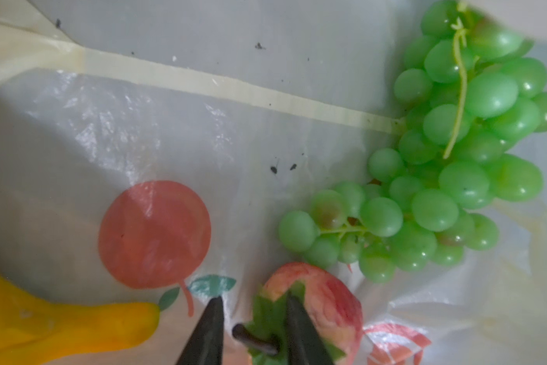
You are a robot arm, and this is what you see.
<question>Trimming the image upward from its lower edge, which of the strawberry located at 330,302 or the light green bumpy fruit located at 296,228 is the last to be trimmed off?</question>
<answer>the light green bumpy fruit</answer>
<question>Measuring in pixels up from the bottom edge of the photo, is the strawberry located at 330,302 at a greater height than the light green bumpy fruit located at 296,228?</question>
<answer>no</answer>
